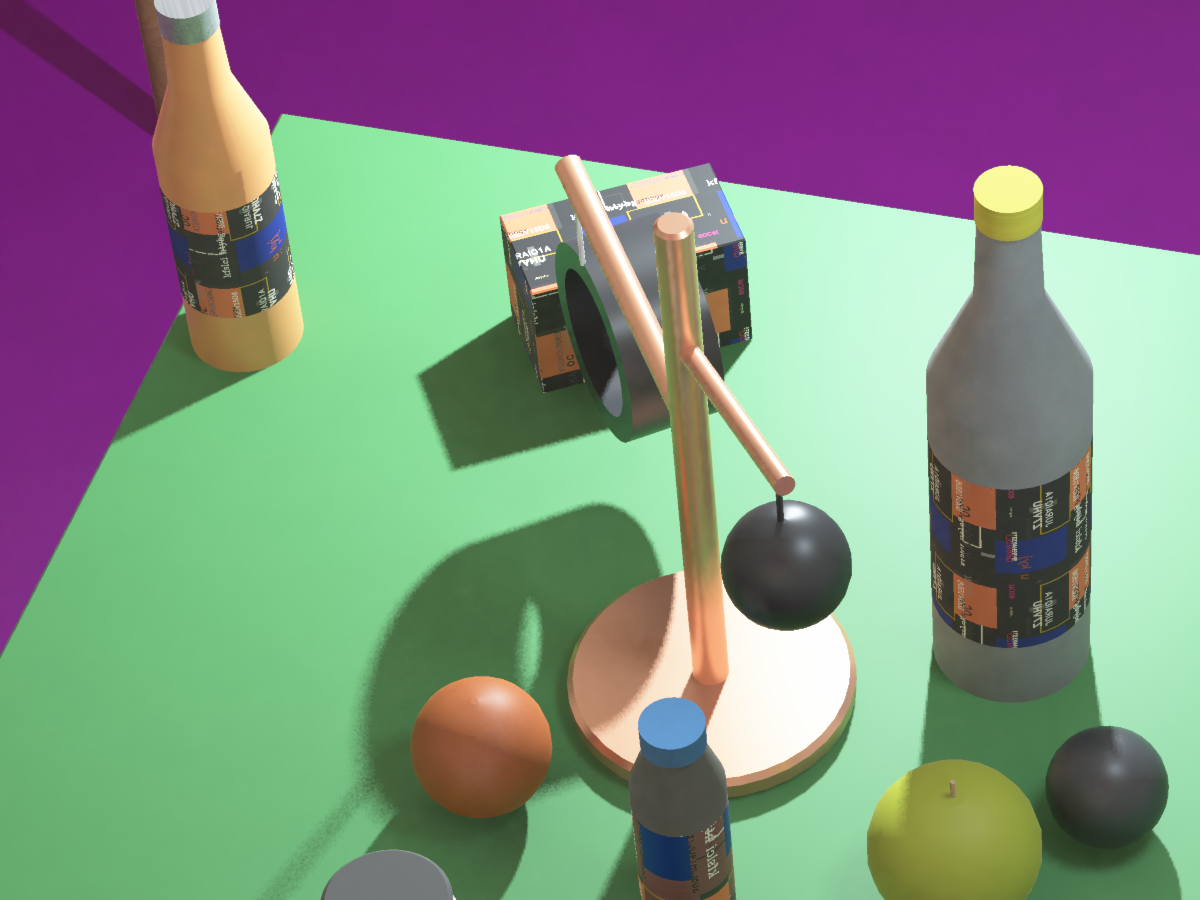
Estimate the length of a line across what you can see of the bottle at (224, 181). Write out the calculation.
True size ~ 5.9 cm
Edge pixels: (161, 193), (276, 172)
Size in pixels = sqrt((276 - 161)**2 + (193 - 172)**2) = 117 px
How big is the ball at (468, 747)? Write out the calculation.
True size ~ 6.6 cm
Edge pixels: (410, 747), (551, 747)
Size in pixels = 551 - 410 = 141 px
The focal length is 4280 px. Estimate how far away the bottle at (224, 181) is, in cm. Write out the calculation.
Depth = focal length * true size / size in pixels = 4280 * 5.9 / 117 = 215.8 cm
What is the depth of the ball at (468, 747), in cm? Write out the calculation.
Depth = focal length * true size / size in pixels = 4280 * 6.6 / 141 = 200.3 cm
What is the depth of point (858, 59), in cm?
334.6
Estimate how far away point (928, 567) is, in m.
2.113
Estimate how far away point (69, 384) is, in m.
3.162
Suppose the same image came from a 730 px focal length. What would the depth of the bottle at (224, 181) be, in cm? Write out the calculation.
Depth = focal length * true size / size in pixels = 730 * 5.9 / 117 = 36.8 cm
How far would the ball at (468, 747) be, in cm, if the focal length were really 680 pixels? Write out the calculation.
Depth = focal length * true size / size in pixels = 680 * 6.6 / 141 = 31.8 cm
